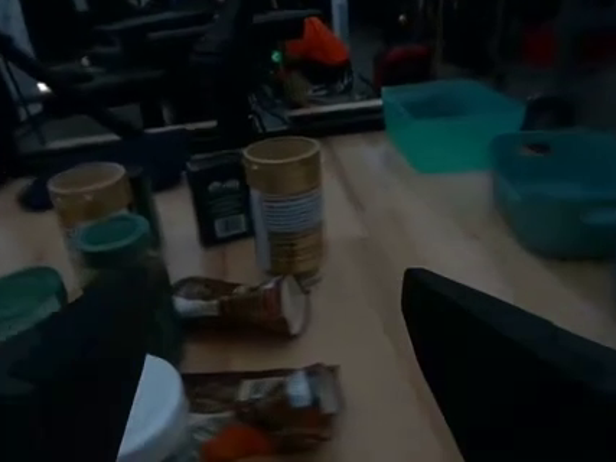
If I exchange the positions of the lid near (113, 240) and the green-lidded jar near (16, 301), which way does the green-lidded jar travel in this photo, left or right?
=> Right.
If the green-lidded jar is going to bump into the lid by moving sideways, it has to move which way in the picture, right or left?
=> Right.
